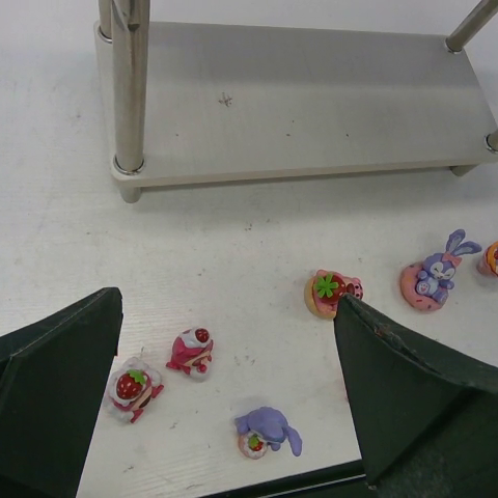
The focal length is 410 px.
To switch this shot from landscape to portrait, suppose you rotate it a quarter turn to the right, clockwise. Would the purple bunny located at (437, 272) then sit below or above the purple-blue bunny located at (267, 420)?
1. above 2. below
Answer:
2
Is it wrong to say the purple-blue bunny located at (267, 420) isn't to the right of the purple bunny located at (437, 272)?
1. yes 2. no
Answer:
2
